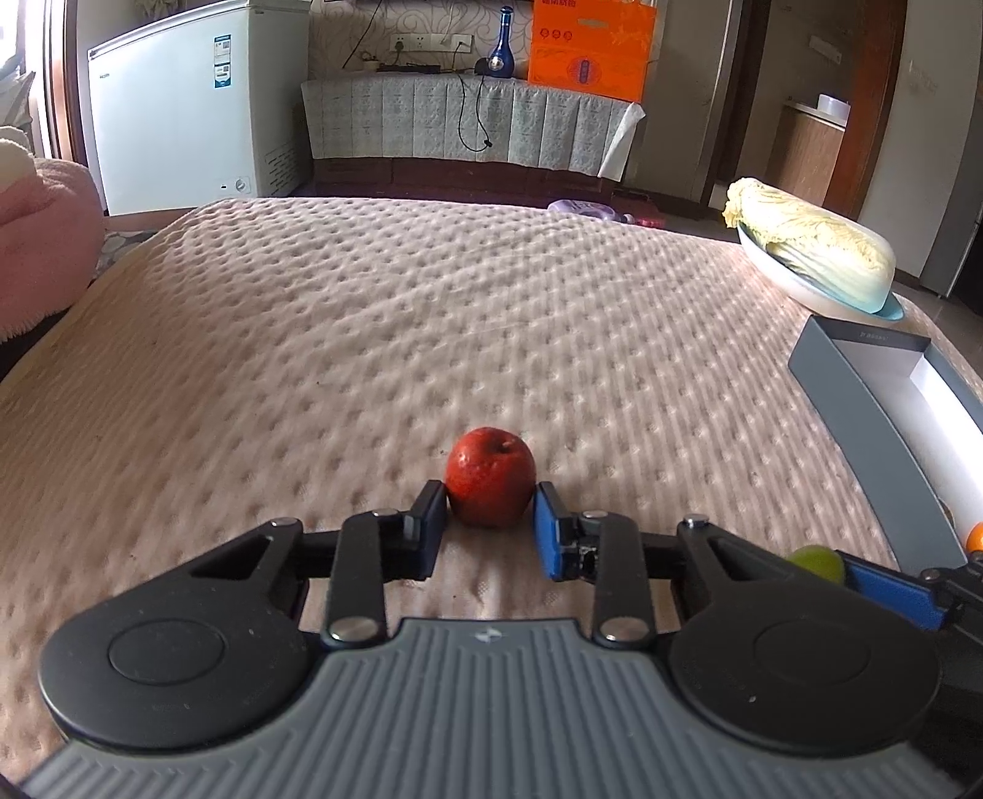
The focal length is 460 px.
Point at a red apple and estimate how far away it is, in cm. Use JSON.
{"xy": [489, 478], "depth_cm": 14.2}
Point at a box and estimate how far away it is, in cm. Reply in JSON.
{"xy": [588, 45], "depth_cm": 120.2}
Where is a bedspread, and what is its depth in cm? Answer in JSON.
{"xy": [301, 359], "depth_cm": 22.9}
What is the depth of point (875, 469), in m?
0.178
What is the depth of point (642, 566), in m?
0.077
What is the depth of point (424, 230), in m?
0.358
